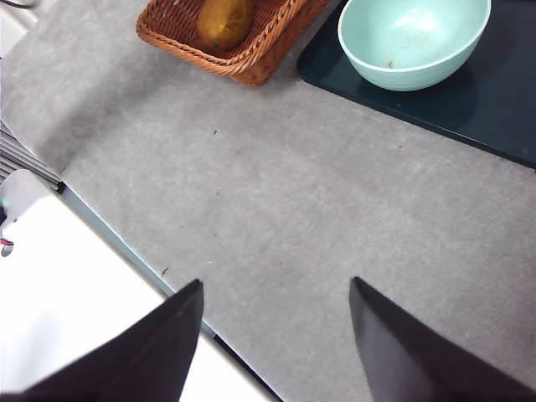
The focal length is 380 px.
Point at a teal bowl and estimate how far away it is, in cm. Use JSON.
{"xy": [406, 45], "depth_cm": 36.9}
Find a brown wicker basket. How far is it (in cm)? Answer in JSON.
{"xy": [166, 25], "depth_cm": 46.8}
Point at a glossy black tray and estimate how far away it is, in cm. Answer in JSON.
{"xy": [482, 106], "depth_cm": 32.0}
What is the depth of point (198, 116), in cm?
43.7
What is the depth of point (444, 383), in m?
0.068
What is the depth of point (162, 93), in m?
0.475
